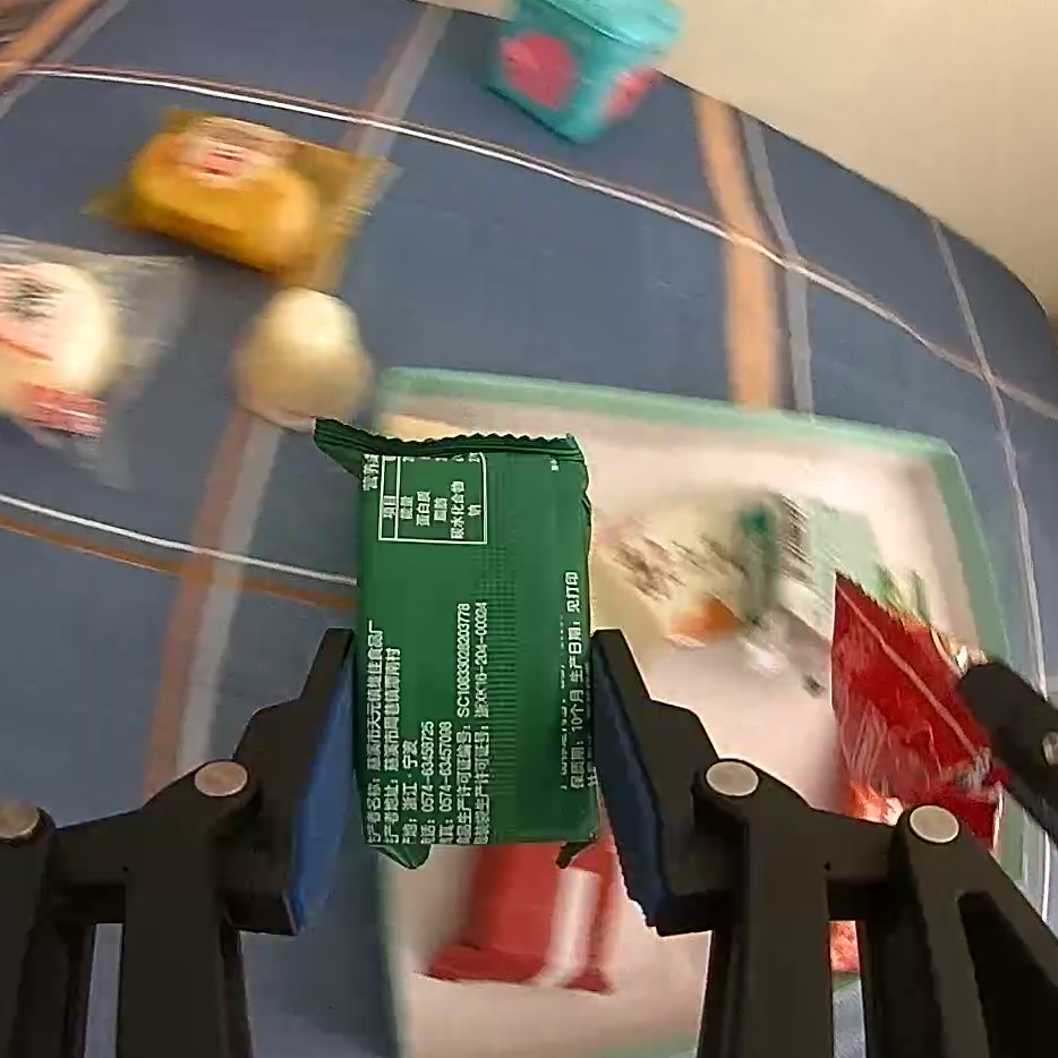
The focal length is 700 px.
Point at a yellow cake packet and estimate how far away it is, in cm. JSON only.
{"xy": [233, 204], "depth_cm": 22.3}
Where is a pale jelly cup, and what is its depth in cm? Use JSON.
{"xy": [301, 357], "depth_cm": 21.0}
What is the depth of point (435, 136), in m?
0.312
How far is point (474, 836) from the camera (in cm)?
9.6
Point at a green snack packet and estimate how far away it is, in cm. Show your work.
Position in the image: (477, 646)
Opposite edges: (357, 646), (589, 618)
Size in the image = sqrt((589 - 357)^2 + (646 - 618)^2) = 234 px
Physical size: about 3.7 cm
Depth = focal length * physical size / size in the image = 700 * 3.7 / 234 = 11.1 cm
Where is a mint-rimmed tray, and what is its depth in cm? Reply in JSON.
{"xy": [964, 510], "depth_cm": 28.1}
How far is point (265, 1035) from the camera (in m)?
0.145
